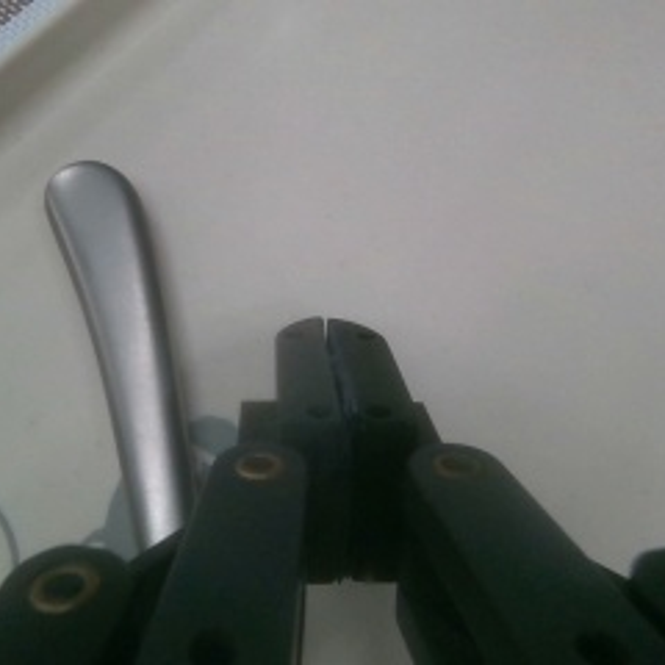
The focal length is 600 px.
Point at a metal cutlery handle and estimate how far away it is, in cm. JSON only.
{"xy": [92, 200], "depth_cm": 12.5}
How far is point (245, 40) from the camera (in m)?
0.14
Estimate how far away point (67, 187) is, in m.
0.13
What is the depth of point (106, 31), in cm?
13.7
